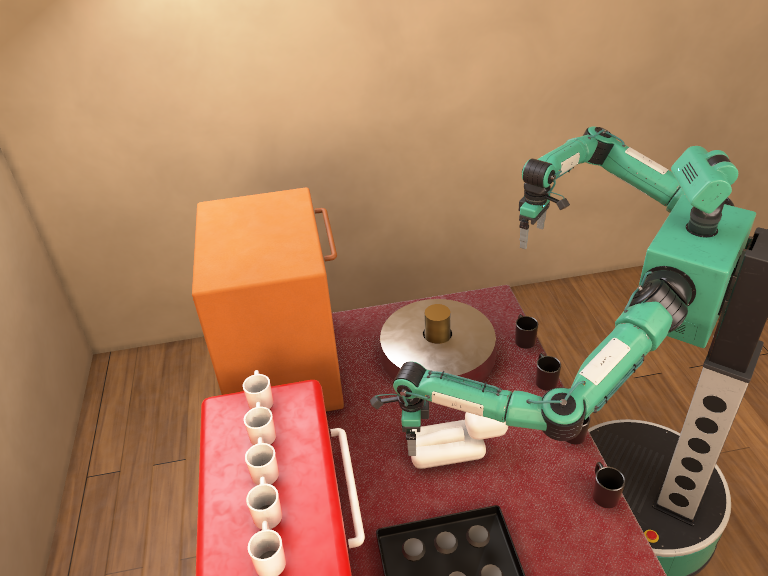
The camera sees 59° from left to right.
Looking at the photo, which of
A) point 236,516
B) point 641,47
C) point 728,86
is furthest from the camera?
point 728,86

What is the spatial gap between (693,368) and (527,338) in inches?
54.36

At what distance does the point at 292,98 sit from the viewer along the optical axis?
2883 millimetres

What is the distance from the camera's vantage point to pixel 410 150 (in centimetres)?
314.0

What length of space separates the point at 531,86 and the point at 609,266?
1261 mm

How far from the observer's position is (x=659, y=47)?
3.055 metres

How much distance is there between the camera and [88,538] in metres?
2.686

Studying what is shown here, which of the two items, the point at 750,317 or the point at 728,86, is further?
the point at 728,86

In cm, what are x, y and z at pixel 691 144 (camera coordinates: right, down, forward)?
(155.7, -72.7, 341.4)

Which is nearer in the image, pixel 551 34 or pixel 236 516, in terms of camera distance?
pixel 236 516

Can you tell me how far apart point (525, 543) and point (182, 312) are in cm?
227.3

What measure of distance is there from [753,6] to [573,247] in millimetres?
1381

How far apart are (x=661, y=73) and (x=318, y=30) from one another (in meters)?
1.610

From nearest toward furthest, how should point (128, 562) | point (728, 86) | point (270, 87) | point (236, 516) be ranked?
point (236, 516), point (128, 562), point (270, 87), point (728, 86)

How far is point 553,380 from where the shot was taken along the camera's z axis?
2140mm

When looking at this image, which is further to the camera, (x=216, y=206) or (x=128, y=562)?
(x=128, y=562)

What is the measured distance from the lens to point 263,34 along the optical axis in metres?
2.700

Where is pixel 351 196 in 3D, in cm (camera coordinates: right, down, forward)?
(-15.6, -43.9, 323.2)

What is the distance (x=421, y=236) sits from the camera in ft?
11.328

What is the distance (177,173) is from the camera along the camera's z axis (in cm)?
299.5

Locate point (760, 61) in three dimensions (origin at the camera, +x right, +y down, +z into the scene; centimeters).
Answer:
(178.5, -107.4, 319.6)

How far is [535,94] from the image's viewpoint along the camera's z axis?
3.084 meters

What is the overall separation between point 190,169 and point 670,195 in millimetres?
1990
